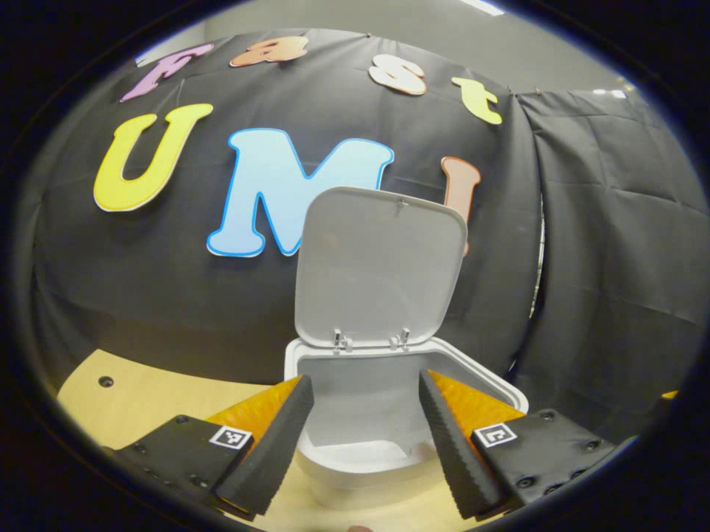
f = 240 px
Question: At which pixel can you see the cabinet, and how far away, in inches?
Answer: I'd need a view that shows the cabinet, and this one doesn't.

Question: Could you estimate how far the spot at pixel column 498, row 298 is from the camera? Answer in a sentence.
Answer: The z-distance from the camera to the spot at pixel column 498, row 298 is 27.5 inches.

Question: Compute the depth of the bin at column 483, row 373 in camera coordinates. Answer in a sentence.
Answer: In this image, the depth of the bin at column 483, row 373 is roughly 8.1 inches.

